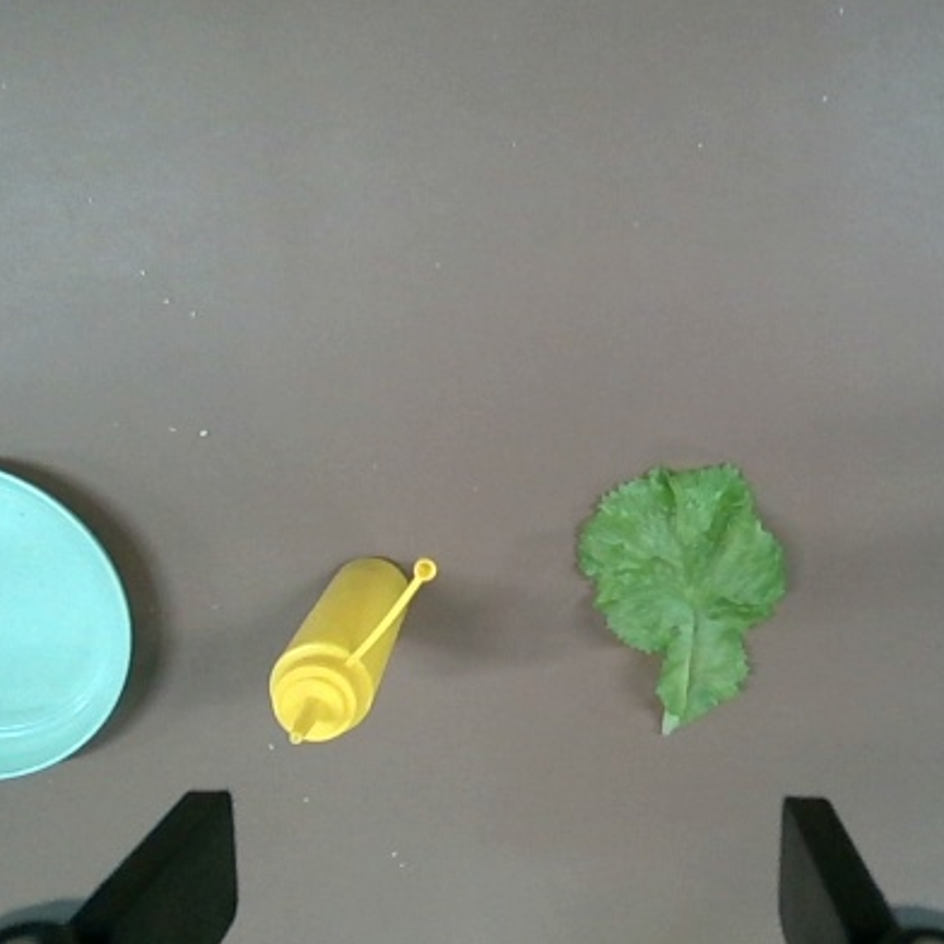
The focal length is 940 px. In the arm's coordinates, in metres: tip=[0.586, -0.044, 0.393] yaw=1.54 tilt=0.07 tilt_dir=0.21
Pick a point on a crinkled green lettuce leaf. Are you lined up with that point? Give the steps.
Crinkled green lettuce leaf: at (677, 552)
Where the gripper would land: (542, 456)
Gap right in the picture ≈ 0.079 m
Gap up in the picture ≈ -0.059 m
Picture right, in the arm's axes = (cos(yaw), sin(yaw)) = (cos(1.54), sin(1.54)) = (0.031, 1.000)
Picture up, in the arm's axes = (-sin(yaw), cos(yaw)) = (-1.000, 0.031)
Move = gap right · picture right + gap up · picture up = 0.079 · (0.031, 1.000) + (-0.059) · (-1.000, 0.031) = (0.061, 0.077) m
Target = tip + move = (0.586, -0.044) + (0.061, 0.077) = (0.647, 0.033) m
Length of the move = √(0.061² + 0.077²) = 0.098 m
Lined up (within 0.02 m)? 0.098 ≥ 0.02, so no
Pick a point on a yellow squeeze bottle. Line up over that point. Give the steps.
Yellow squeeze bottle: at (323, 680)
Where the gripper would land: (542, 456)
Gap right in the picture ≈ -0.099 m
Gap up in the picture ≈ -0.076 m
Picture right, in the arm's axes = (cos(yaw), sin(yaw)) = (cos(1.54), sin(1.54)) = (0.031, 1.000)
Picture up, in the arm's axes = (-sin(yaw), cos(yaw)) = (-1.000, 0.031)
Move = gap right · picture right + gap up · picture up = -0.099 · (0.031, 1.000) + (-0.076) · (-1.000, 0.031) = (0.073, -0.101) m
Target = tip + move = (0.586, -0.044) + (0.073, -0.101) = (0.659, -0.145) m
Length of the move = √(0.073² + (-0.101)²) = 0.125 m
Lined up before the move (within 0.02 m)? 0.125 ≥ 0.02, so no
